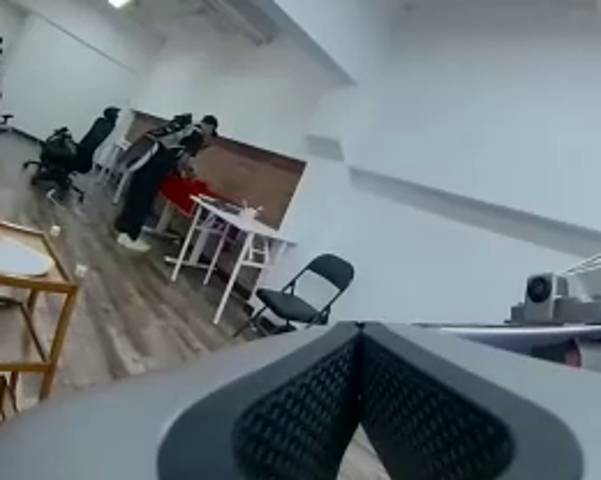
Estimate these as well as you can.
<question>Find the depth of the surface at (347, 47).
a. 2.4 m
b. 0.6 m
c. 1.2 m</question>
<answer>a</answer>
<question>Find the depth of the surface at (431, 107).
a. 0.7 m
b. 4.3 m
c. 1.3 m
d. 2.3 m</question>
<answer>d</answer>
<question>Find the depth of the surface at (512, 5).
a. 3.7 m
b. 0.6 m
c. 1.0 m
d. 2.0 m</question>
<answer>d</answer>
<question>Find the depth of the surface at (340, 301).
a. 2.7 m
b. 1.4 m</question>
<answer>a</answer>
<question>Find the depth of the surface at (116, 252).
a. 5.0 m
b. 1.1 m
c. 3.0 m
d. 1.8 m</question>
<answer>c</answer>
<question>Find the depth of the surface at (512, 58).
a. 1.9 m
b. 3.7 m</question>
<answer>a</answer>
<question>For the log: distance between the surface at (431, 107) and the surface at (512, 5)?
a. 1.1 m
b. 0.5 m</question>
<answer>a</answer>
